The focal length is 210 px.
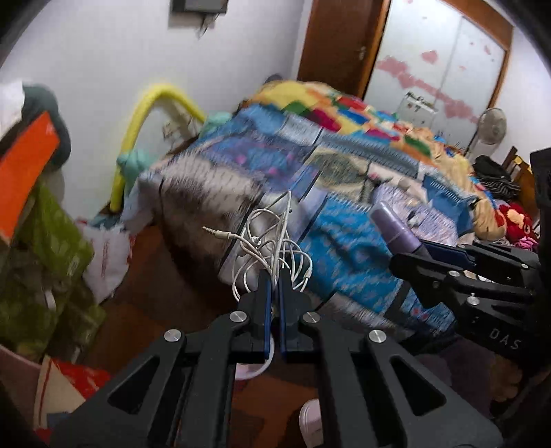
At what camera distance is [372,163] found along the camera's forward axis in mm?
613

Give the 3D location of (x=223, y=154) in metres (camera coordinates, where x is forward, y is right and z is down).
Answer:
(0.462, -0.121, -0.156)

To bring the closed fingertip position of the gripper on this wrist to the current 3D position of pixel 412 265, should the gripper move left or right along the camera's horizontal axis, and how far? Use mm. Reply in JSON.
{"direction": "right", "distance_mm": 90}

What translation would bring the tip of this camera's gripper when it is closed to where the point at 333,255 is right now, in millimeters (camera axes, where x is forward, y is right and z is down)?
(272, 113, 31)

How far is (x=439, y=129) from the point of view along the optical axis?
168.6 centimetres

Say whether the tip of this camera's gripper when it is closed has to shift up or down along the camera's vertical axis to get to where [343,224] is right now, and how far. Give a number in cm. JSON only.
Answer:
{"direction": "up", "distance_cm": 3.0}

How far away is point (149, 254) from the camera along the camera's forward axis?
31.13 inches

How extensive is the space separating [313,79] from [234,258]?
2981 millimetres

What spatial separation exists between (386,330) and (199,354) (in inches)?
18.73

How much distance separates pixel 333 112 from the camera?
808 millimetres

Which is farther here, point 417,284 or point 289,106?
point 289,106

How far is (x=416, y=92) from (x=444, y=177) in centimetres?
175.2

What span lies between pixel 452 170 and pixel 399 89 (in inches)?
60.82

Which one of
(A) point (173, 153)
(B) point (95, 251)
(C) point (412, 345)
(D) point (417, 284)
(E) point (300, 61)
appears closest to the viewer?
(D) point (417, 284)

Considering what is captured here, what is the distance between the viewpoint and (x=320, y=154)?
60.3 cm

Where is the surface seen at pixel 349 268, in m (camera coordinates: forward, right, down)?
(0.404, 0.149, 0.094)

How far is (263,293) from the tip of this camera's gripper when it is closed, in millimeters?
36

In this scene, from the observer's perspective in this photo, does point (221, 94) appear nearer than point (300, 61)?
Yes

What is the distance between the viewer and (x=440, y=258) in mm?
122

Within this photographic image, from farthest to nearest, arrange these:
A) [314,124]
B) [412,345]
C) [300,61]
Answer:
[300,61] → [314,124] → [412,345]

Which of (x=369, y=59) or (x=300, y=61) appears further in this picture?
(x=300, y=61)

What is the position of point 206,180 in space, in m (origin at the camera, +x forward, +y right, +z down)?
(0.397, -0.137, -0.082)

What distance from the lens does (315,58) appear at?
221.1cm

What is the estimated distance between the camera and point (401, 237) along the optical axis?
14.0cm

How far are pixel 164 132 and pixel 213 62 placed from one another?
61.5 cm

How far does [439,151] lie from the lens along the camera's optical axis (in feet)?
3.20

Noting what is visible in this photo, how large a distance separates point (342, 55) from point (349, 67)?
190 millimetres
